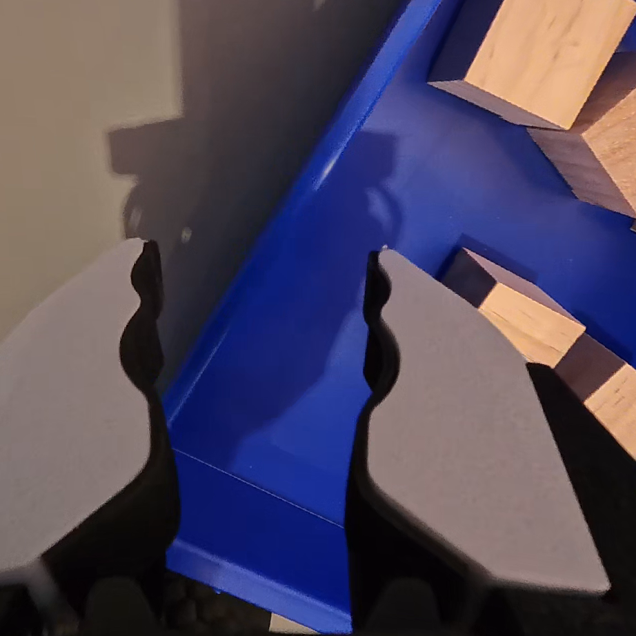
Operator: What's the camera's distance to the spot at pixel 593,517? Answer in a sentence.
Robot: By my estimate, the spot at pixel 593,517 is 72 millimetres from the camera.
Operator: I'm trying to figure out if the spot at pixel 548,550 or the spot at pixel 385,137 is closer to the camera. Which? Answer in a sentence.
Robot: The spot at pixel 548,550 and the spot at pixel 385,137 differ in depth, and the closer of them is the spot at pixel 548,550.
Operator: How far back from the lens is the spot at pixel 125,381? Answer in a sentence.
Robot: The spot at pixel 125,381 lies at roughly 83 millimetres from the camera.
Operator: For my depth test, please say which of the spot at pixel 463,18 and the spot at pixel 36,564 is the farther object. Answer in a sentence.
Robot: Between the spot at pixel 463,18 and the spot at pixel 36,564, the greater distance from the camera belongs to the spot at pixel 463,18.
Operator: Distance between the spot at pixel 463,18 and the spot at pixel 36,564 please
Answer in a sentence.
Robot: The segment joining the spot at pixel 463,18 and the spot at pixel 36,564 has a length of 201 millimetres.
Operator: Has the spot at pixel 535,572 got more than 50 millimetres of space between it and the camera? Yes or no?
Robot: yes
